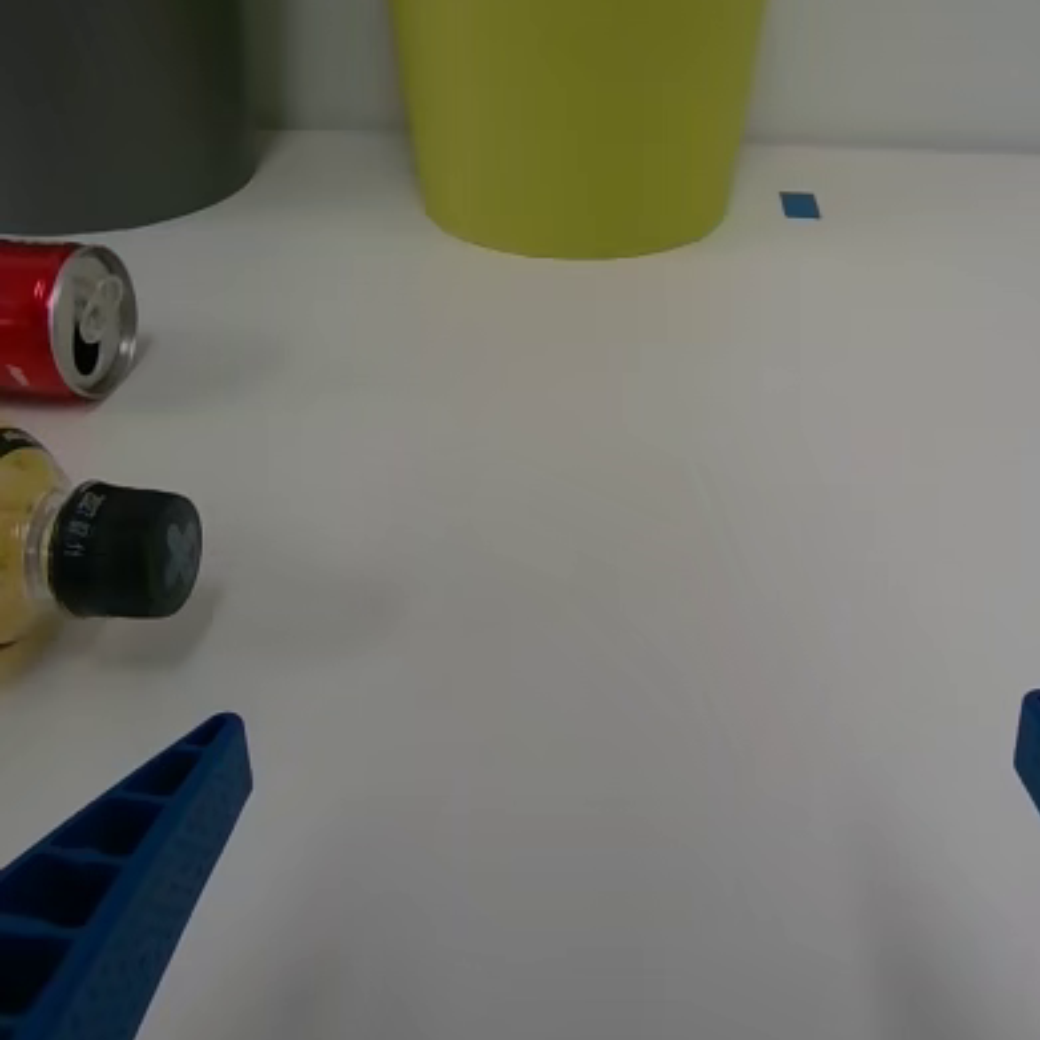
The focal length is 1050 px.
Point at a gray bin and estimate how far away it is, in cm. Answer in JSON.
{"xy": [121, 46], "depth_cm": 45.1}
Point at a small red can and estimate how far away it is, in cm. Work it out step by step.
Position in the image: (54, 317)
Opposite edges: (69, 243), (69, 400)
Span in pixels = 400 - 243 = 157 px
Actual span ≈ 5.2 cm
Depth = focal length * actual span / span in pixels = 1050 * 5.2 / 157 = 34.8 cm
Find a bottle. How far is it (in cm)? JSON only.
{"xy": [51, 543], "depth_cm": 23.3}
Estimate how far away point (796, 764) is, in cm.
24.3
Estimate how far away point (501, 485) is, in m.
0.331
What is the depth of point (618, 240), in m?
0.478
